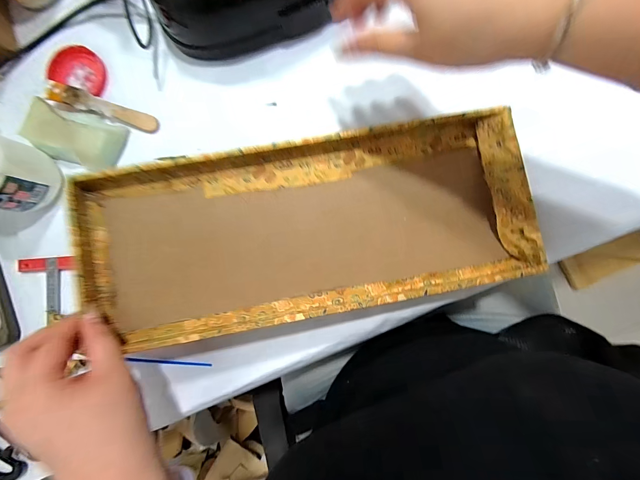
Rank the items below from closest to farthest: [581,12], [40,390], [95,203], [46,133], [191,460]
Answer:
[581,12] < [40,390] < [95,203] < [46,133] < [191,460]

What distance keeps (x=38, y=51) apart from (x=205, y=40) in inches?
9.00

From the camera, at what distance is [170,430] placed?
0.73m

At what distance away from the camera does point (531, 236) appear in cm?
29.2

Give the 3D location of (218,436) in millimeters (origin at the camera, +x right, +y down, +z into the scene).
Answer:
(-251, 487, 731)

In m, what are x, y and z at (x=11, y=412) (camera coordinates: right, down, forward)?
(-0.222, 0.124, 0.212)

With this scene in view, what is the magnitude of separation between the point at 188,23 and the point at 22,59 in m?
0.24

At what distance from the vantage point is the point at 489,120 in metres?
0.31

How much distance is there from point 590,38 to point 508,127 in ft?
0.48

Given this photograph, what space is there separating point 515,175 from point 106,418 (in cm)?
40.5

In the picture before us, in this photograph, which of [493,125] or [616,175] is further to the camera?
[616,175]

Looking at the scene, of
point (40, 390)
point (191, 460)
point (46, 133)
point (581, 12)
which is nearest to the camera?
point (581, 12)

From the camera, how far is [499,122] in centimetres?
30.2

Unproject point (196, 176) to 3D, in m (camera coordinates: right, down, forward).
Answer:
(-0.126, -0.065, 0.301)

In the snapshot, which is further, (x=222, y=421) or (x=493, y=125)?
(x=222, y=421)

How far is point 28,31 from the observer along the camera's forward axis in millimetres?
376

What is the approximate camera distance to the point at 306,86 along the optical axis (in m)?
0.35

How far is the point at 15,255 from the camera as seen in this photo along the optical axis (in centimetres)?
37.4

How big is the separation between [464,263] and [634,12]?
21.3cm

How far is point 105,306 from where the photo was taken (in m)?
0.29

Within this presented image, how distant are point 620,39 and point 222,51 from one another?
357 millimetres

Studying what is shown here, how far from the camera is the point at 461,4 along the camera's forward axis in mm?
173

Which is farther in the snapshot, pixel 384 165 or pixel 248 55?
pixel 248 55
